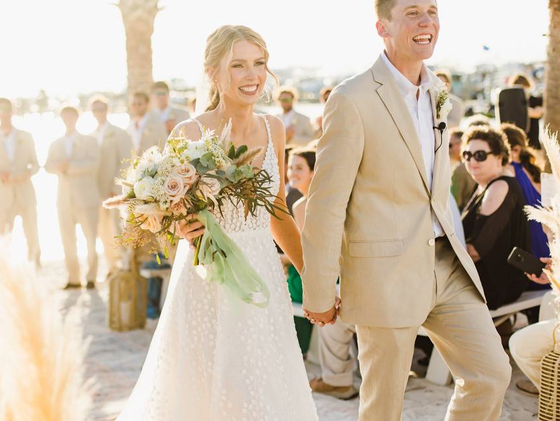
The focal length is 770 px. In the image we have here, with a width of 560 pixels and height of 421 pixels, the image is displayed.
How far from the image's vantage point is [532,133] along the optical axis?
35.9 feet

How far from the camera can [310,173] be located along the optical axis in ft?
21.2

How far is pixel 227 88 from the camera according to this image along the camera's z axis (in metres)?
3.79

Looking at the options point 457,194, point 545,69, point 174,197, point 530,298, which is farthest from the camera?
point 545,69

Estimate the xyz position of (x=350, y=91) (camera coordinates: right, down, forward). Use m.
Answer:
(0.31, -0.53, 3.45)

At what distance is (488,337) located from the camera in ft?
11.3

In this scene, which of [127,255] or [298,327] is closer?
[298,327]

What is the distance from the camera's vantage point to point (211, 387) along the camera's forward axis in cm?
367

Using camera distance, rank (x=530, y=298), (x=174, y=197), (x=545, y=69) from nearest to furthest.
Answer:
(x=174, y=197) < (x=530, y=298) < (x=545, y=69)

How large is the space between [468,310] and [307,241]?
31.3 inches

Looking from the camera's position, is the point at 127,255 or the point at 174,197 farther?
the point at 127,255

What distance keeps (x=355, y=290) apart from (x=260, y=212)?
2.16 feet

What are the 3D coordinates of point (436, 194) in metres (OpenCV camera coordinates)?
(0.71, -0.07, 3.51)

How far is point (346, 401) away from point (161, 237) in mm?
2819

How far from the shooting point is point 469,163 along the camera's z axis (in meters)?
5.95

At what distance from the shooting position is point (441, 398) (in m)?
5.68

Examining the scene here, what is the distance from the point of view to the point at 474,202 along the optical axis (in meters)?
6.19

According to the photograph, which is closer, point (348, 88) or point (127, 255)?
point (348, 88)

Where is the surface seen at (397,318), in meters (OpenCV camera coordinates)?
(0.53, 0.48, 3.46)

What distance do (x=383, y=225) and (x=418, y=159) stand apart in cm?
33

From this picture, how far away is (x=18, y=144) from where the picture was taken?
34.8 ft

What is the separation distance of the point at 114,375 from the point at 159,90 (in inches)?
213

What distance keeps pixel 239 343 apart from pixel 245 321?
0.11 metres
